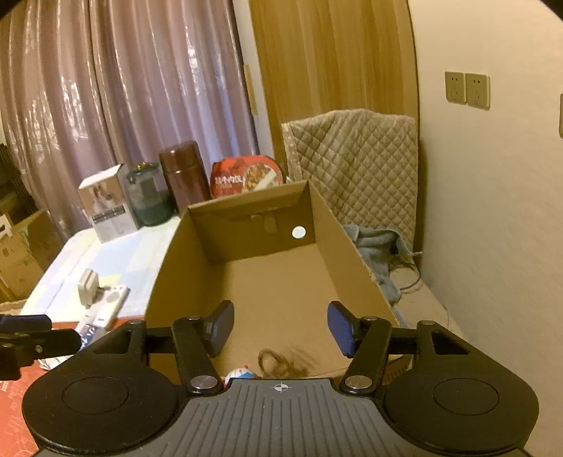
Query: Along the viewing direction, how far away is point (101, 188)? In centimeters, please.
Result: 58.4 centimeters.
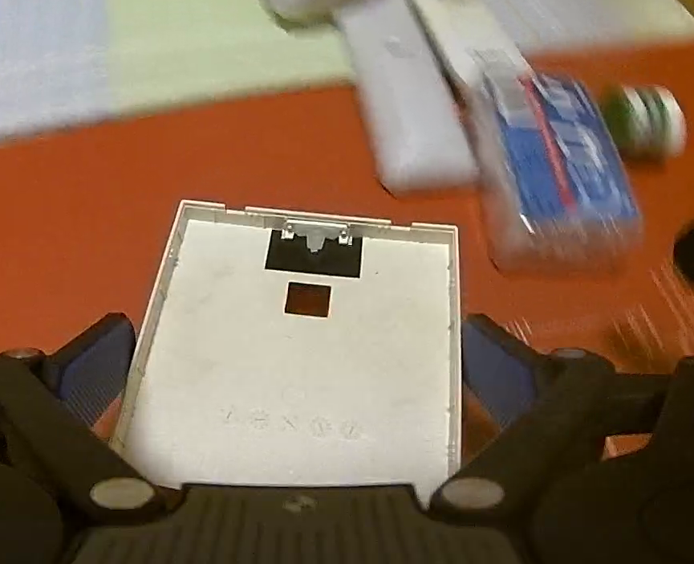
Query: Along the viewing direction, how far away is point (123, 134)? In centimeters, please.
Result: 22.6 centimeters.
